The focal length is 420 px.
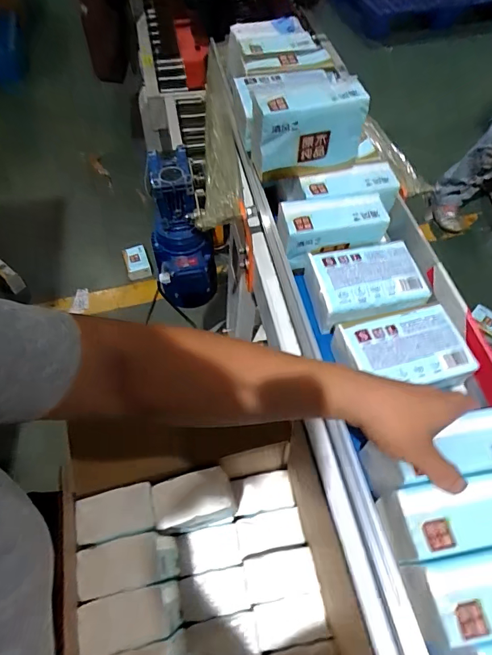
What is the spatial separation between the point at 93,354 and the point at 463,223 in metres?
1.87

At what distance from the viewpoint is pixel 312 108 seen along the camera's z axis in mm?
422

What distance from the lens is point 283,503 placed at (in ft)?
1.90

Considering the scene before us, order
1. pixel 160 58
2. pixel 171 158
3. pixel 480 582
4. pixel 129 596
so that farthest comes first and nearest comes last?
pixel 160 58, pixel 171 158, pixel 129 596, pixel 480 582

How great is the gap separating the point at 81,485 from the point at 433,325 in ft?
1.43

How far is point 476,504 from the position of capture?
12.24 inches

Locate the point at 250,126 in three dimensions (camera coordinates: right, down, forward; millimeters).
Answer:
(5, -237, 489)

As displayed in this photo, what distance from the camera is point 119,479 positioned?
0.49 meters

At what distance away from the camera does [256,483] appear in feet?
1.94

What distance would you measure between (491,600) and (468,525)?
4.6 cm

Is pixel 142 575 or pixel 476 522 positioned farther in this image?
pixel 142 575

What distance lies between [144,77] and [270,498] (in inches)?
61.82

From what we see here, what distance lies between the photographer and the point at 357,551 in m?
0.37

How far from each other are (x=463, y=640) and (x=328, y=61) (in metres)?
0.62

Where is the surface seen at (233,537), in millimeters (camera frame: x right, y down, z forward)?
(-16, 283, 559)

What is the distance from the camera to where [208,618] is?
20.24 inches

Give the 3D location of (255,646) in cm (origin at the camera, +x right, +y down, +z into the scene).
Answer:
(1.1, 37.9, 49.4)

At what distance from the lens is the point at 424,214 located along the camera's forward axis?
64.1 cm

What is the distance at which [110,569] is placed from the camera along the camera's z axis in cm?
44.5

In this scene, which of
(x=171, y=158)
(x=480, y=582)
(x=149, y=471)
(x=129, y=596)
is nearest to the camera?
(x=480, y=582)

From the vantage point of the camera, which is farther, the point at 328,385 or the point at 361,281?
the point at 361,281

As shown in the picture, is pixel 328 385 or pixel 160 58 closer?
pixel 328 385

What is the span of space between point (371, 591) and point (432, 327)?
25.5 cm
